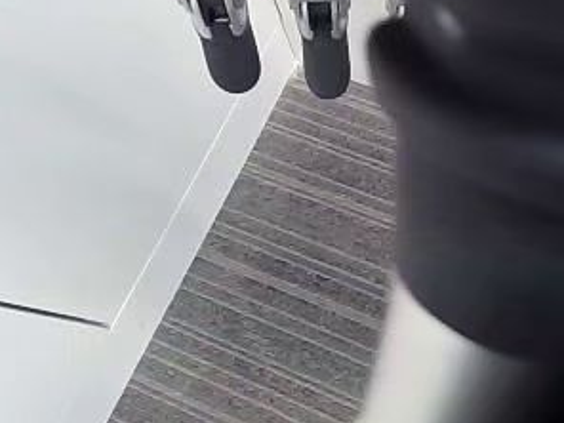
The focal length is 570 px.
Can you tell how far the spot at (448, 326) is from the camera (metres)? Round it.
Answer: 0.08
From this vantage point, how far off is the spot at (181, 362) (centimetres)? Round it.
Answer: 82
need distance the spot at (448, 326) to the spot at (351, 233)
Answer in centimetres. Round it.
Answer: 71
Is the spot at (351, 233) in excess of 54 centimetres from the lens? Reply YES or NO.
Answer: YES
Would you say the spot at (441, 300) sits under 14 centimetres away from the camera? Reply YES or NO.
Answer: YES
